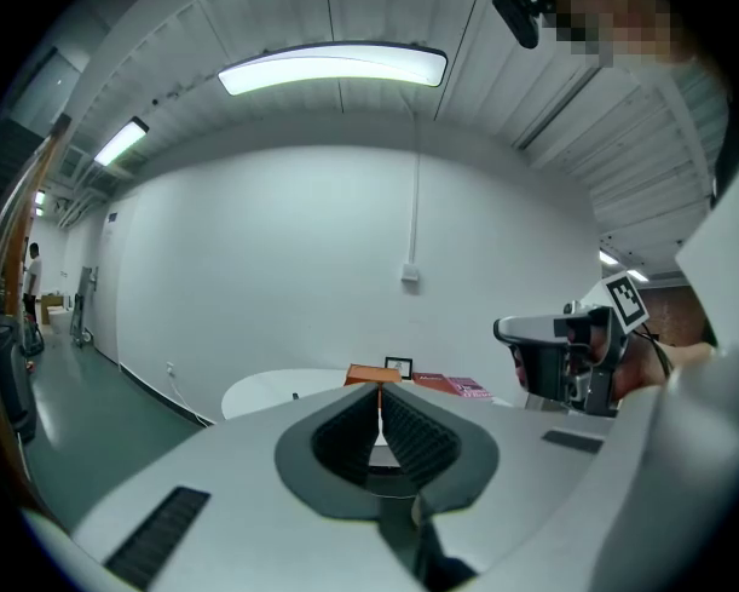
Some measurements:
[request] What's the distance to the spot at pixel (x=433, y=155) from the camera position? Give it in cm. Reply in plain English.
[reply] Maybe 104.2 centimeters.
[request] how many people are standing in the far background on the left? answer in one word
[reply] one
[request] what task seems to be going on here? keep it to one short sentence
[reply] someone seems to be using hand-held grippers to work with things on a white table.
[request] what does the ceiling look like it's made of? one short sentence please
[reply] it looks like ridged metal panels painted white.
